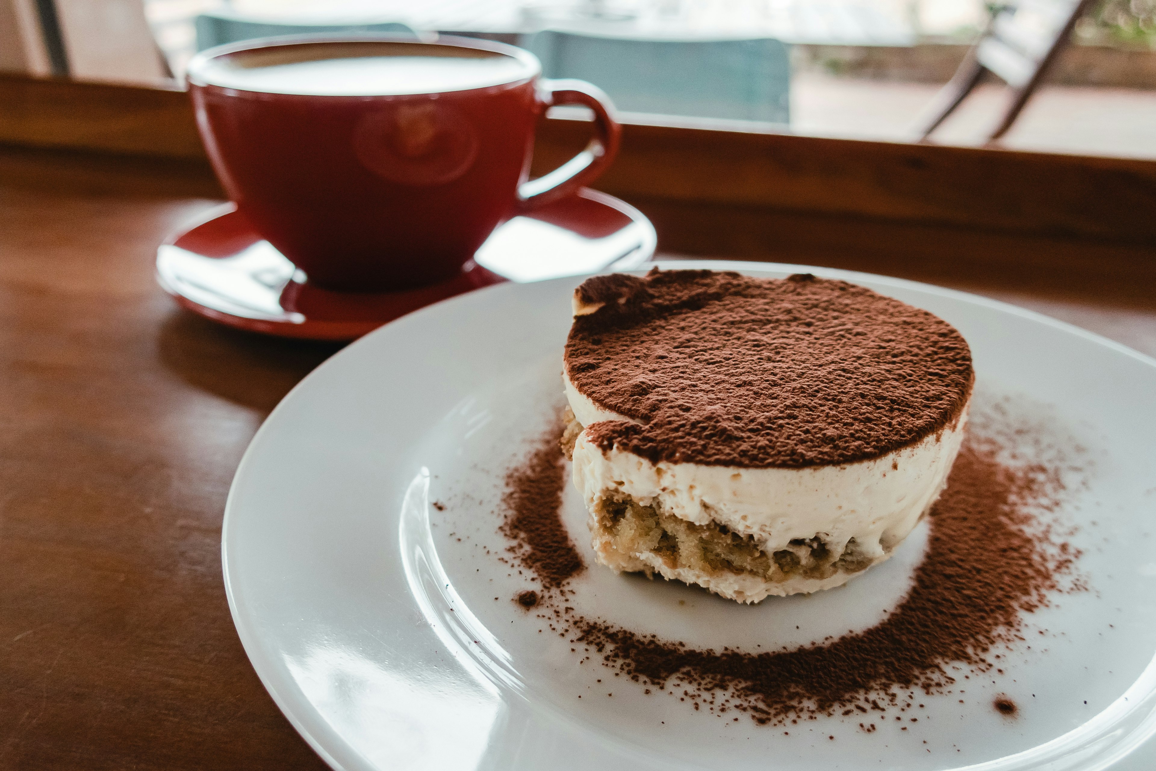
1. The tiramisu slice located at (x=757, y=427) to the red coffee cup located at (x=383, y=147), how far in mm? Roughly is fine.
126 mm
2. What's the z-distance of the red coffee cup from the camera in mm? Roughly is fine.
280 mm
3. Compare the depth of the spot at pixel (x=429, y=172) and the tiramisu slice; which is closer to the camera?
the tiramisu slice
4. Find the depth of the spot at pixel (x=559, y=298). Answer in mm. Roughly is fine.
303 mm
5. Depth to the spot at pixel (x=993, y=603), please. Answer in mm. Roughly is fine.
228 mm
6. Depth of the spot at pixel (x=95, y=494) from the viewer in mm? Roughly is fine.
243 mm
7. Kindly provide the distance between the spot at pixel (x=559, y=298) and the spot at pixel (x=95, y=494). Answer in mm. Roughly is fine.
131 mm
